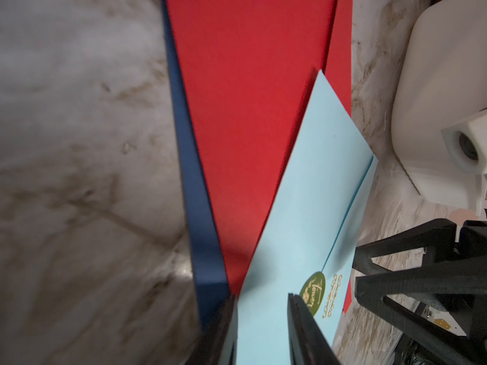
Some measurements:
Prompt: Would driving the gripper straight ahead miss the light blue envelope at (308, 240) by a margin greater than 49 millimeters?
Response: no

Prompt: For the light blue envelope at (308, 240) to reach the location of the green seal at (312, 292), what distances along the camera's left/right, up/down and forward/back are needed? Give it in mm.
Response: 5 right / 35 down / 12 forward

